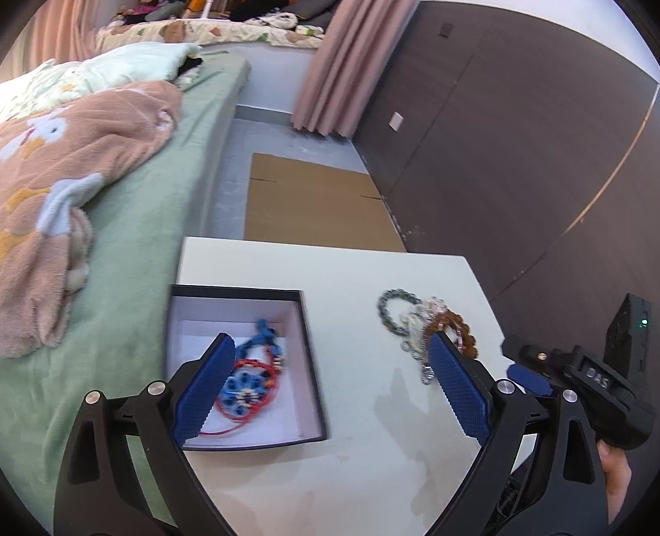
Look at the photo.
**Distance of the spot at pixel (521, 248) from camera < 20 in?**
nope

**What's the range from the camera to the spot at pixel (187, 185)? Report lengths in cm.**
32.8 cm or so.

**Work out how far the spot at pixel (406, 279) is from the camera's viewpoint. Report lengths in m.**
That's 0.344 m.

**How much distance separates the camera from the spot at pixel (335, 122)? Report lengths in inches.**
The camera is 57.4 in from the spot at pixel (335, 122).

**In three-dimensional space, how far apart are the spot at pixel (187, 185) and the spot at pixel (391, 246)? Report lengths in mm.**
I get 916 mm.

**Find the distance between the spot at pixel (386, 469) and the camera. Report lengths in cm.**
About 18.3 cm.

